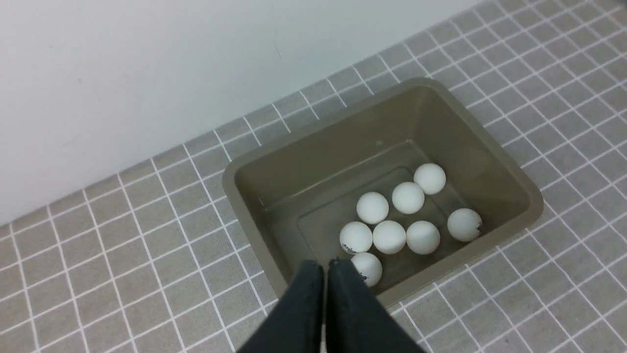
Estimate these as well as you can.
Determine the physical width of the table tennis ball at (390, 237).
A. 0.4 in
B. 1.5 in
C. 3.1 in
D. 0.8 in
B
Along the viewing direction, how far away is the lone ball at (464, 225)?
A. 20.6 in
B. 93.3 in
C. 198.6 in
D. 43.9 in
A
